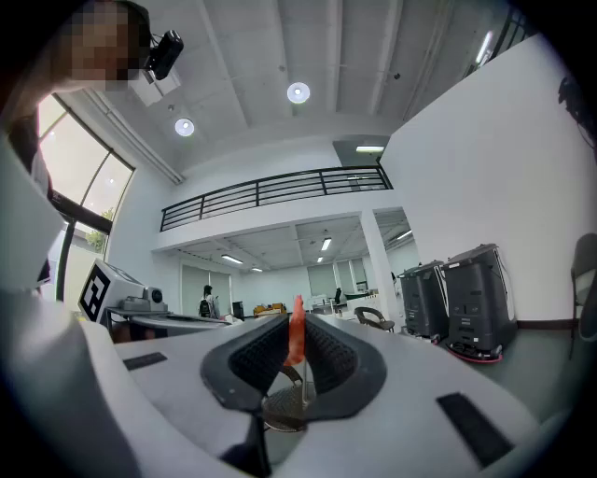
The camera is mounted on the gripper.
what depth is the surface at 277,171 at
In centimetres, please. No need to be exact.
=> It's about 316 cm away.
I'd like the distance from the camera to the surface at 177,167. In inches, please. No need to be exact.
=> I'd estimate 131 in.
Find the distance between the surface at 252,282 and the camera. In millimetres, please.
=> 6701 mm.
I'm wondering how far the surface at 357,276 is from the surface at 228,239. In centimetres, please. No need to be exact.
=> approx 619 cm
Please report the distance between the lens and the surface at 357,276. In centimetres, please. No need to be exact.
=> About 681 cm from the camera.
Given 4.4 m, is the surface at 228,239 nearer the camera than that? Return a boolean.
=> true
